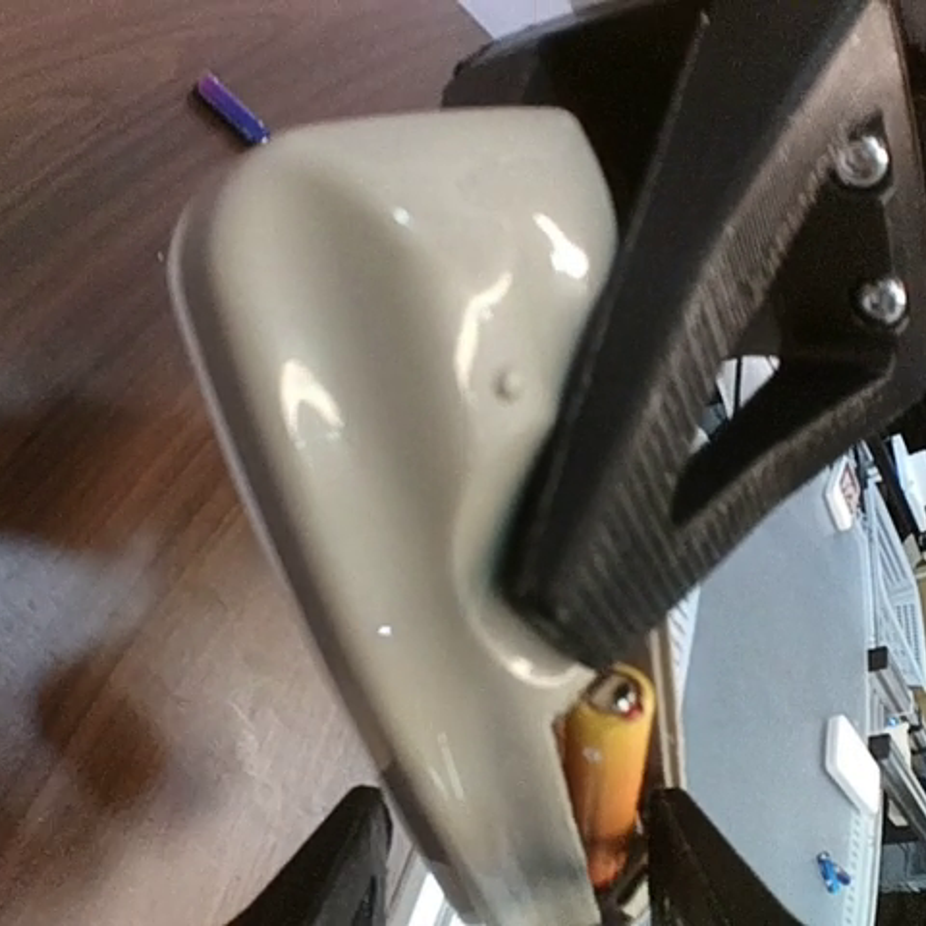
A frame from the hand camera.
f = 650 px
1. How far is the slim purple battery at 220,101 displaced sideways from the gripper fingers?
129mm to the left.
2. In the picture from the camera on the wrist, what's the up/down difference between the slim purple battery at 220,101 and the gripper's direction line?
143mm up.
3. With 440mm more along my pointing direction, would I still be short of the slim purple battery at 220,101? True or false?
False.
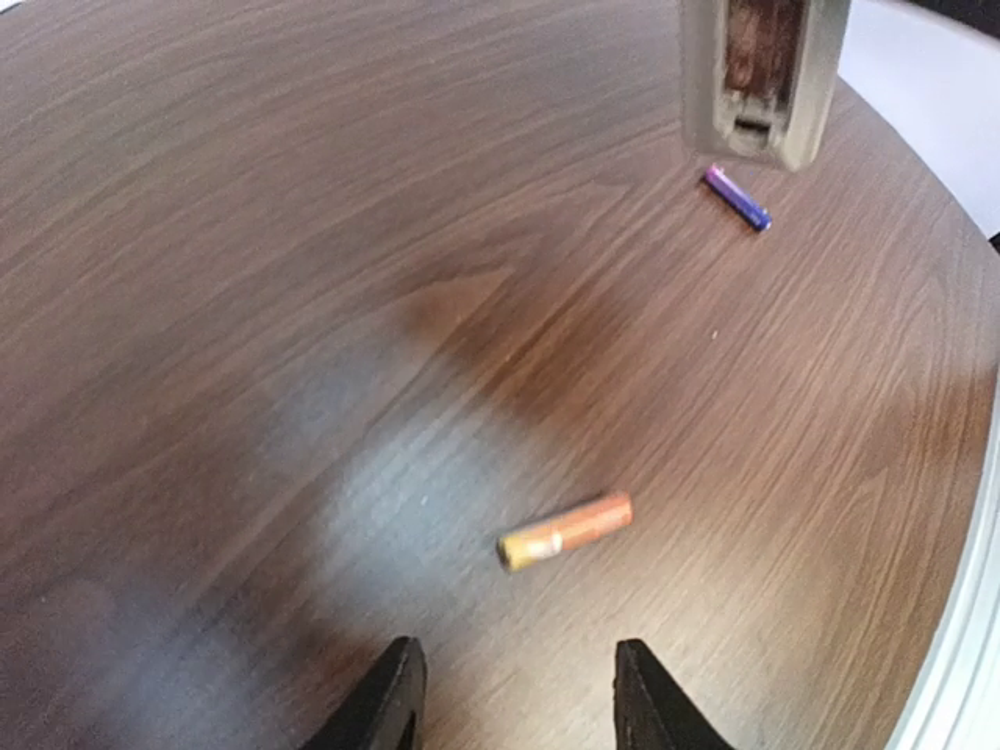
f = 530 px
4. How far is the purple battery at 755,214 displaced sideways from the gripper fingers?
122mm to the right.
5. In the picture from the camera on the wrist, what's the up/down difference between the purple battery at 755,214 and the gripper's direction line?
69mm up.
6. With 410mm more along my pointing direction, would I still be short of the purple battery at 755,214? True or false?
False.
